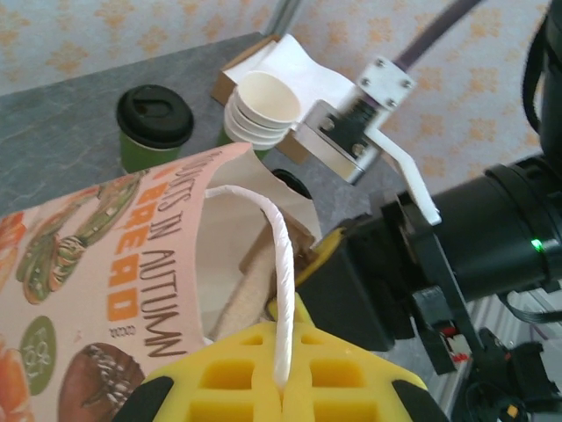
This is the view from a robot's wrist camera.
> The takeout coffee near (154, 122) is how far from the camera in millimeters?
385 millimeters
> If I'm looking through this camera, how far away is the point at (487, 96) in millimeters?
636 millimeters
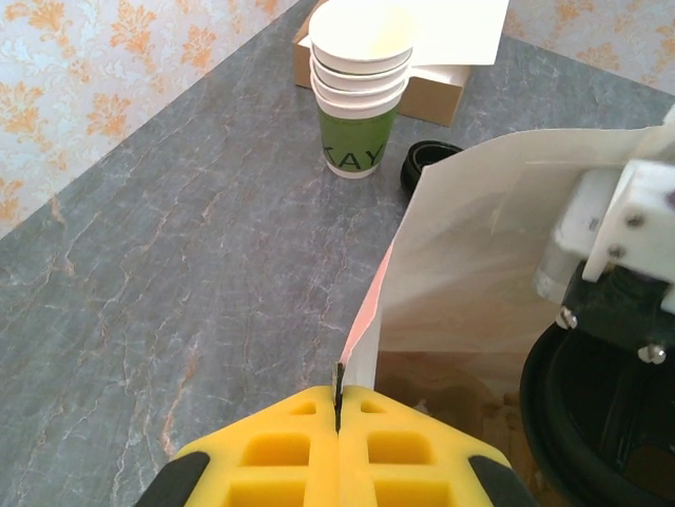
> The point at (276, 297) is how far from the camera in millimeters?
386 millimeters
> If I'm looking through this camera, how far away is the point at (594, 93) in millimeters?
526 millimeters
